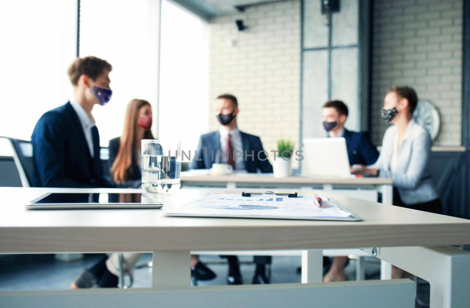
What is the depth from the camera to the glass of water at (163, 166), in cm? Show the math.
Edges: (160, 140), (160, 193)
True size across the view ≈ 12.7 cm
Size in pixels = 193 - 140 = 53 px
Focal length ≈ 380 px
Distance = focal length * true size / size in pixels = 380 * 12.7 / 53 = 91.1 cm
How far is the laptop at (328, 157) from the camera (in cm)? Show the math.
Edges: (301, 161), (349, 161)
True size across the view ≈ 30.3 cm
Size in pixels = 349 - 301 = 48 px
Distance = focal length * true size / size in pixels = 380 * 30.3 / 48 = 239.9 cm
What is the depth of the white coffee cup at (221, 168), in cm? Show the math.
Edges: (210, 169), (233, 170)
True size across the view ≈ 14.9 cm
Size in pixels = sqrt((233 - 210)^2 + (170 - 169)^2) = 23 px
Distance = focal length * true size / size in pixels = 380 * 14.9 / 23 = 246.2 cm
